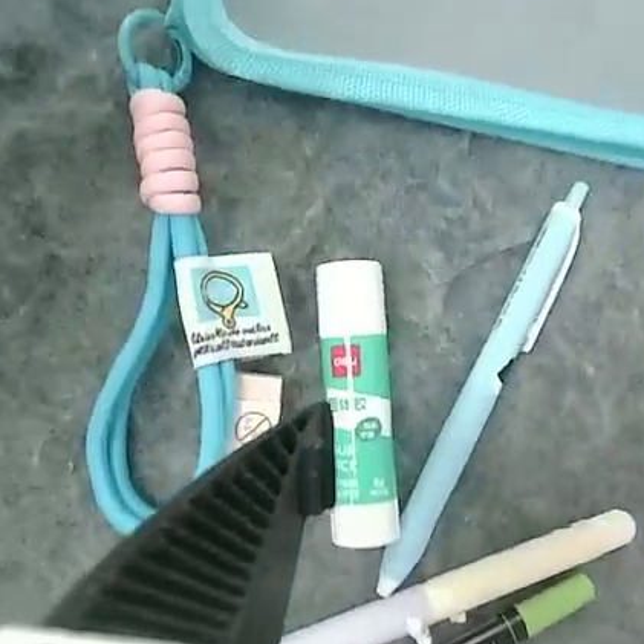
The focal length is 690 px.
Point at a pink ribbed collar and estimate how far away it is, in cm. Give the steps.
Location: (167, 152)
Opposite edges: (156, 89), (173, 213)
Size in pixels = sqrt((173 - 156)^2 + (213 - 89)^2) = 125 px
Physical size: about 3.5 cm
Distance from the camera = focal length * physical size / size in pixels = 690 * 3.5 / 125 = 19.3 cm
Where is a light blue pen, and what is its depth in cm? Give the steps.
Location: (490, 384)
Opposite edges: (384, 594), (588, 185)
Size in pixels = sqrt((588 - 384)^2 + (594 - 185)^2) = 457 px
Physical size: about 14.7 cm
Distance from the camera = focal length * physical size / size in pixels = 690 * 14.7 / 457 = 22.2 cm
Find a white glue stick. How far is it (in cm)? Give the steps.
Location: (352, 398)
Opposite edges: (348, 260), (367, 548)
Size in pixels = sqrt((367 - 348)^2 + (548 - 260)^2) = 289 px
Physical size: about 8.2 cm
Distance from the camera = focal length * physical size / size in pixels = 690 * 8.2 / 289 = 19.6 cm
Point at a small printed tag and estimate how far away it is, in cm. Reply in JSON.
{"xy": [230, 311], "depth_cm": 18.9}
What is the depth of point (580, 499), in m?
0.225
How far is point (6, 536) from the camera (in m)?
0.188
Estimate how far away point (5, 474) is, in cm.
18.9
